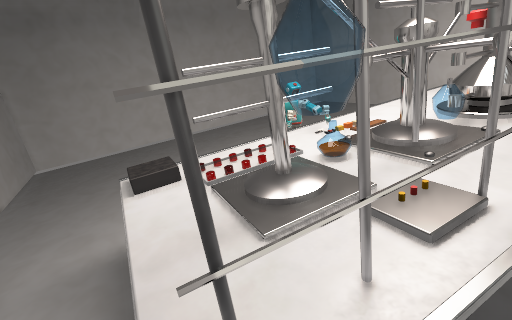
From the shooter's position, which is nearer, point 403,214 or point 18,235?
point 403,214

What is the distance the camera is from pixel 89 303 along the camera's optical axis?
2215 mm

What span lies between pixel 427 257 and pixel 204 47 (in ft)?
26.177

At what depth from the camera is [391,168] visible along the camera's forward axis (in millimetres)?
1760

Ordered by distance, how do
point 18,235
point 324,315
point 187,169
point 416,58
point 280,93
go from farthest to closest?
1. point 18,235
2. point 416,58
3. point 280,93
4. point 324,315
5. point 187,169

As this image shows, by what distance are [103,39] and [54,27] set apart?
97.4 cm

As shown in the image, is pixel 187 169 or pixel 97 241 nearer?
pixel 187 169

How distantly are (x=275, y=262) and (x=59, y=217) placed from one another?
13.259 feet

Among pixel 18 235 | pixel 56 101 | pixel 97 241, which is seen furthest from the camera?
pixel 56 101

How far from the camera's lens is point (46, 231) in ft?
11.607

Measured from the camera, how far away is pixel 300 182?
4.994 feet

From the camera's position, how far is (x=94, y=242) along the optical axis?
309.7 centimetres

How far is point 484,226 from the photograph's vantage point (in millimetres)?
1112

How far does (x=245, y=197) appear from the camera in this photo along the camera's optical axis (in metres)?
1.625

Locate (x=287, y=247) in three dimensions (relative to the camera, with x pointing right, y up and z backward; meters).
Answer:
(0.137, -0.381, -1.179)

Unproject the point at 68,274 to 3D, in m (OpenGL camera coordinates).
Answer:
(-1.813, -1.107, -2.617)

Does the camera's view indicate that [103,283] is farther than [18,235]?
No

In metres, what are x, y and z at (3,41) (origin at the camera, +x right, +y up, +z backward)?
(-5.433, 2.550, -5.823)

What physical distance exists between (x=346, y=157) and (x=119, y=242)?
8.475ft

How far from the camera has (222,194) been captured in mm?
1713

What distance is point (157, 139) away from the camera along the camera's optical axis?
7.762 meters

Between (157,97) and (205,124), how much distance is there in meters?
1.571

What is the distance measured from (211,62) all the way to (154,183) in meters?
6.711
